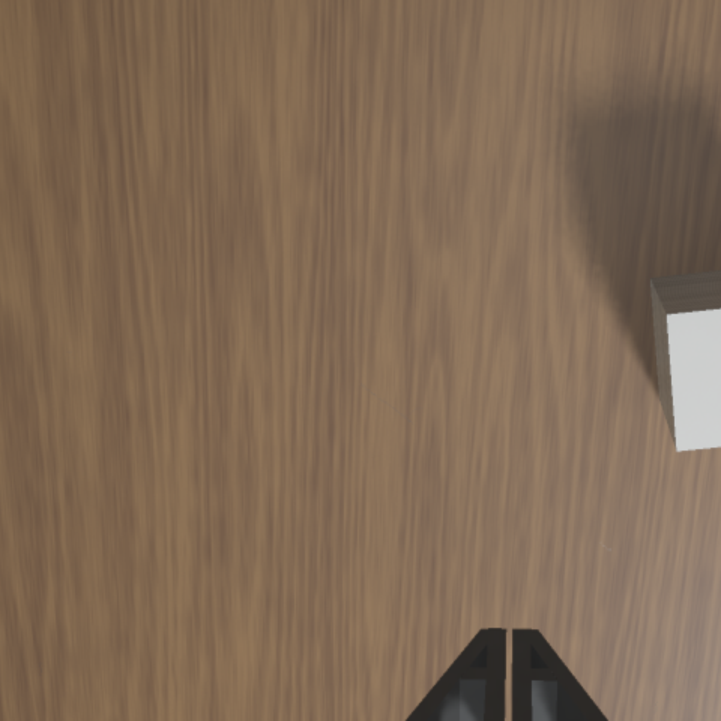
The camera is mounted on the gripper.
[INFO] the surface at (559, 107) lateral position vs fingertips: right: 1.4 cm
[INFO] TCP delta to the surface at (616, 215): right: 3.2 cm; up: 2.5 cm; forward: 18.9 cm
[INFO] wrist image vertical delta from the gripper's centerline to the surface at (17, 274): up: 0.6 cm
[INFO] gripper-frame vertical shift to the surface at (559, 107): up: 5.9 cm
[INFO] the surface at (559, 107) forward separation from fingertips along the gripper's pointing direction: 19.0 cm
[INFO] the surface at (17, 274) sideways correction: left: 16.0 cm
